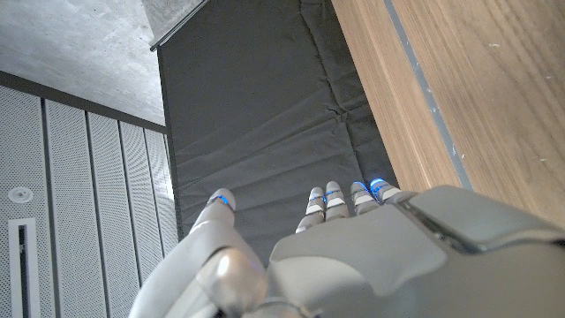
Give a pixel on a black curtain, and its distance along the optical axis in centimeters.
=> 265,115, 73.7 centimeters
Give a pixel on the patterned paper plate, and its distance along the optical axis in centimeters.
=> patterned paper plate not found
